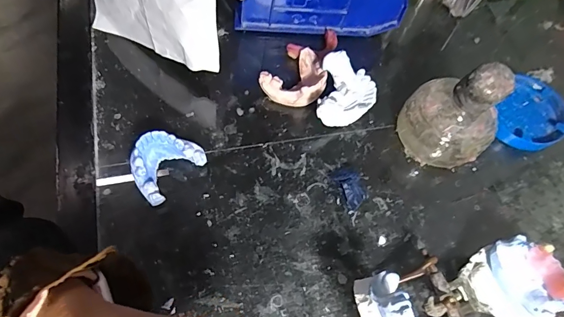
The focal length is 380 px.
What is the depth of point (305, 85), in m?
0.355
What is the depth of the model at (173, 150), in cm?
32.2
